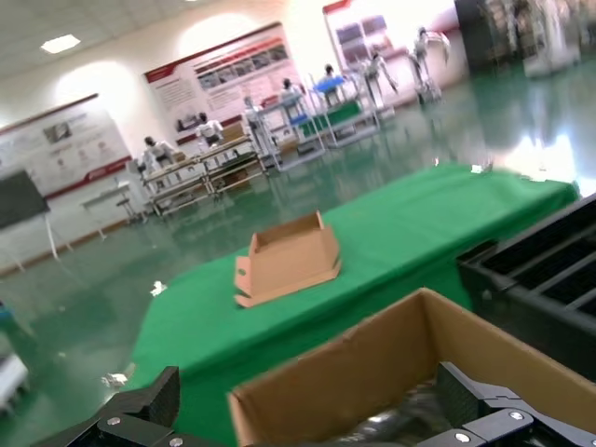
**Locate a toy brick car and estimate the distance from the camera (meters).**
I can't answer that: there isn't a toy brick car in the photo.

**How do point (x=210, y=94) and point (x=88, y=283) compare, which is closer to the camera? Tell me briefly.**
Pretty sure it's point (x=88, y=283).

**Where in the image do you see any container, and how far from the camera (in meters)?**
(x=549, y=279), 0.4 m

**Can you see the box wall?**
Yes.

